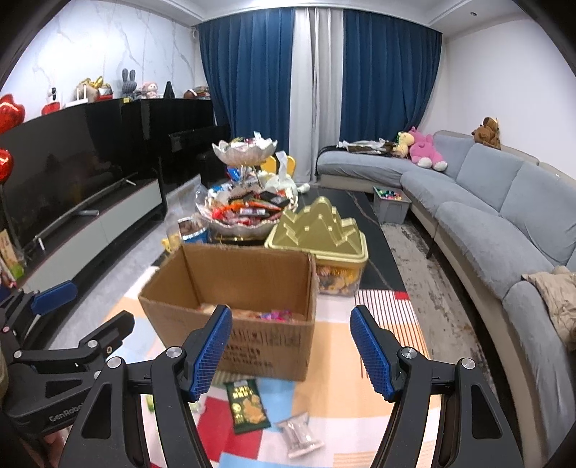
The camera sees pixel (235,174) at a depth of 3 ft.
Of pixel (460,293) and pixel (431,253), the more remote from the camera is pixel (431,253).
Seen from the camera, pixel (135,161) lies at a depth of 5 ft.
